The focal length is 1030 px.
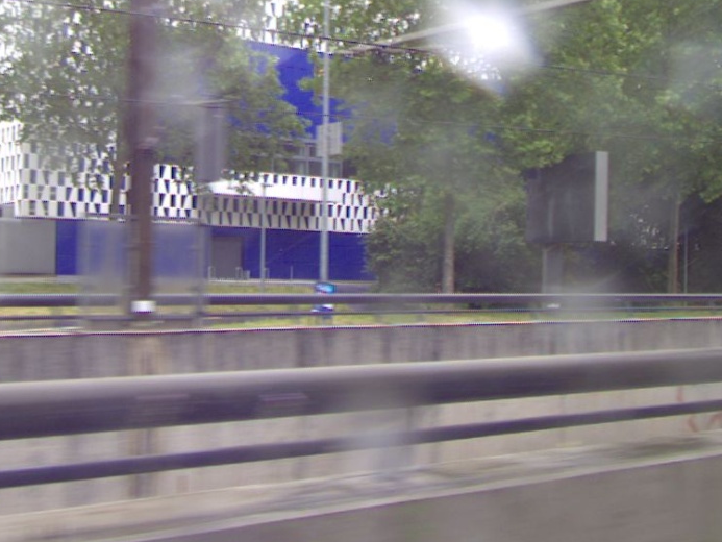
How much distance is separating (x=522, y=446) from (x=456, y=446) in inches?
58.9

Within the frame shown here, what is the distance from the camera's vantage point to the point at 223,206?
5925 cm

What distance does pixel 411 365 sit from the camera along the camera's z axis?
1431 centimetres

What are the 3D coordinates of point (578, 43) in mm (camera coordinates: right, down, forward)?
(6500, -6722, 32855)

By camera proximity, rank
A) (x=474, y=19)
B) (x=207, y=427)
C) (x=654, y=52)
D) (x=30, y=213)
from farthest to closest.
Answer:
(x=30, y=213) > (x=654, y=52) > (x=207, y=427) > (x=474, y=19)

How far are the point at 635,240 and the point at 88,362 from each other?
1883 inches

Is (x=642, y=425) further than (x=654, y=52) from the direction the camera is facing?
No

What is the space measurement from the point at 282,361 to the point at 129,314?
224cm

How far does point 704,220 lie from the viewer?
65.1m

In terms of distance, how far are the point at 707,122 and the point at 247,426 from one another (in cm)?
3054

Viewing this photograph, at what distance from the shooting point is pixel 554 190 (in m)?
36.5

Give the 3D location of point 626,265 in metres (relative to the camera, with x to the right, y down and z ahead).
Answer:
(13.44, -0.32, 56.14)

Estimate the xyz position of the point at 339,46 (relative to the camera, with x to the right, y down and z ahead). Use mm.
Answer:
(-716, -6342, 30379)

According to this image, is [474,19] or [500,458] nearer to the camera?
[474,19]

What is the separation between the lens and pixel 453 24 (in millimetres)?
7800

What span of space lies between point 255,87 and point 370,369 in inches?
1004

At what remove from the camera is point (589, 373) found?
55.5 feet

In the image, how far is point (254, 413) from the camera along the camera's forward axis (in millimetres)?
12554

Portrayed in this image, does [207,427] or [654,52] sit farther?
[654,52]

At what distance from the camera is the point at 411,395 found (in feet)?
46.9

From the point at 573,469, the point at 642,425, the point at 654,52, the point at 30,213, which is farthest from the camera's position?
the point at 30,213

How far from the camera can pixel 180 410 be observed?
11825 mm

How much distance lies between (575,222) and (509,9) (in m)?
28.7
